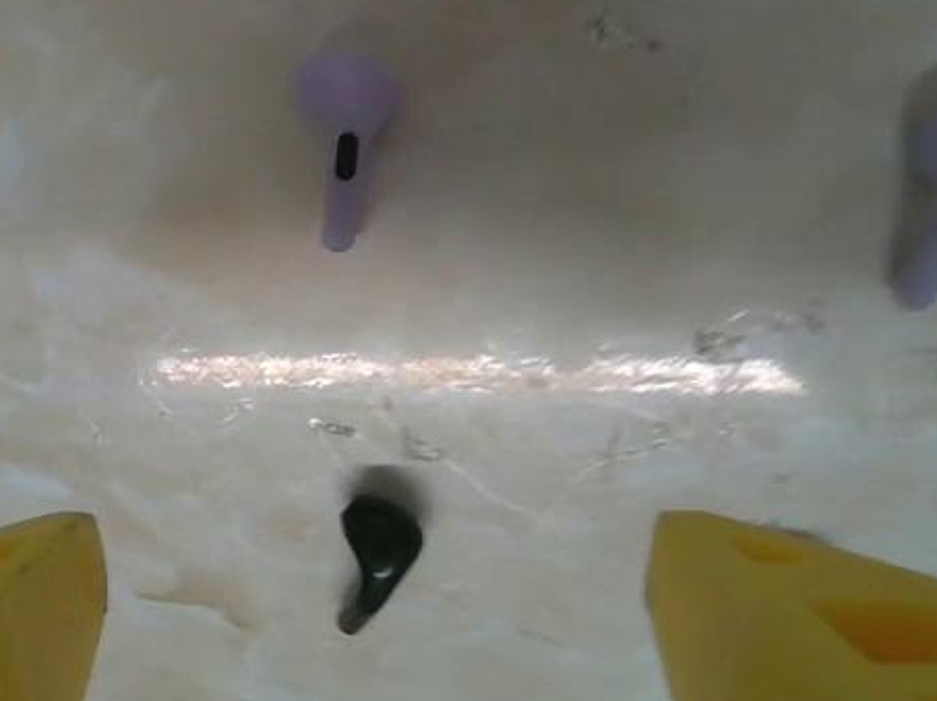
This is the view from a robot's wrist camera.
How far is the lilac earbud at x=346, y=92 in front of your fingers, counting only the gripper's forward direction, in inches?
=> 2.3 in.
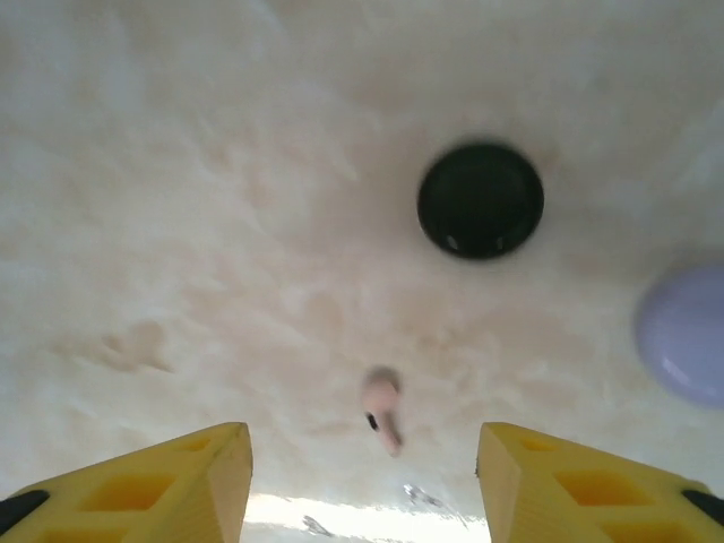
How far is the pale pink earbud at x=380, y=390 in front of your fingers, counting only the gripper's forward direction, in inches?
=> 3.4 in.
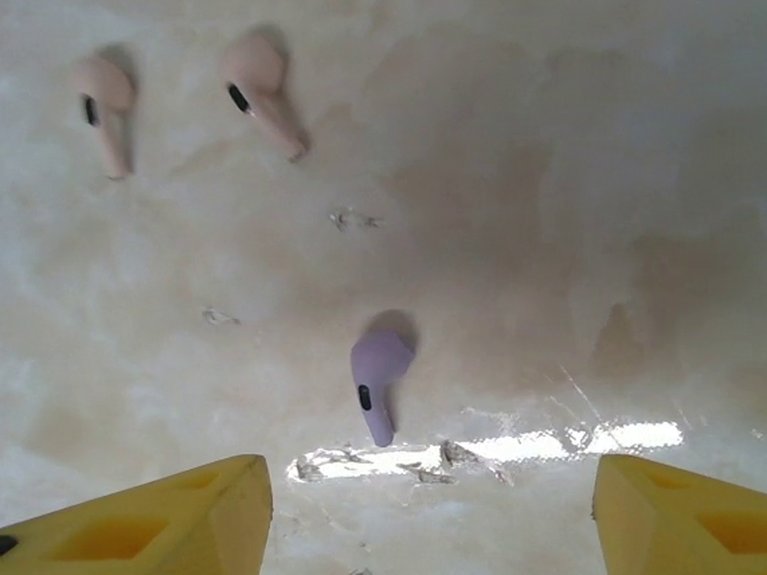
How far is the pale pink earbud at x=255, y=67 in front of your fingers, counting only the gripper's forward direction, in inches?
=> 3.1 in.
